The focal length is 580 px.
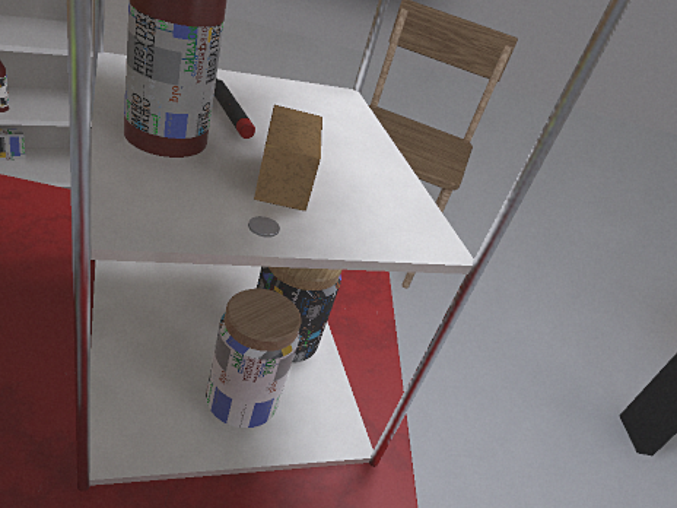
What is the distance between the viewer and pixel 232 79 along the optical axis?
1.804 ft

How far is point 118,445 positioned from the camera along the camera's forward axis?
47.0cm

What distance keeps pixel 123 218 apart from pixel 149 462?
0.23 meters

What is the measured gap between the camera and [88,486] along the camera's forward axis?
0.44 m

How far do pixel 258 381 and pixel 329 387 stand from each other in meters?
0.13

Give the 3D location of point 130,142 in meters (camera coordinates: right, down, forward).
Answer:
(-0.147, -0.078, 0.408)

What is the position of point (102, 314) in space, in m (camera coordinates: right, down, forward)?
(-0.242, 0.062, 0.580)

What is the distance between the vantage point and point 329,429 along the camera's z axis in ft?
1.78

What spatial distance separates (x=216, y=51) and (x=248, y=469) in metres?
0.34

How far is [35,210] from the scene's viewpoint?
27.27 inches

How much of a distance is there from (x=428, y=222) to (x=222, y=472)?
270mm

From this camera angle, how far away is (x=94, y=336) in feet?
1.82

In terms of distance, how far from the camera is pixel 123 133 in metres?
0.42

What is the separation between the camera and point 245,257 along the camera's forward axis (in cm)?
34.3
